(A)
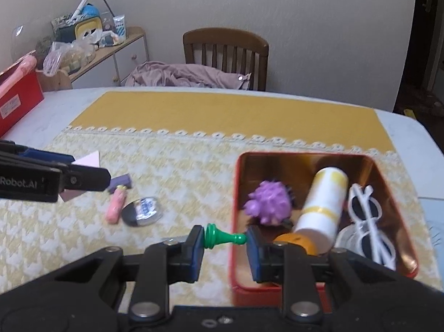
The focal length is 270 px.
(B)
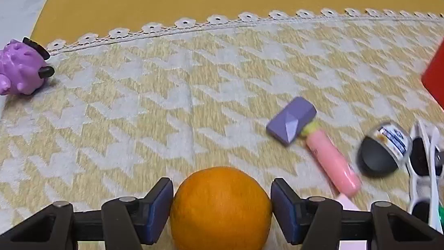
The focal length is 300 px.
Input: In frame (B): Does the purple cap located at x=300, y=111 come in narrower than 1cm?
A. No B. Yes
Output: A.
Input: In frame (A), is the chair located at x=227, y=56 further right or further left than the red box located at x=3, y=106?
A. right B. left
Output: A.
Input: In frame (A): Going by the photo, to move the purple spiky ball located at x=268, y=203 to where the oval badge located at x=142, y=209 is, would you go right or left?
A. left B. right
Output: A.
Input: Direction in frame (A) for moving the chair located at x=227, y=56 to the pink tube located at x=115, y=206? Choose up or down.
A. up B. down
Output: B.
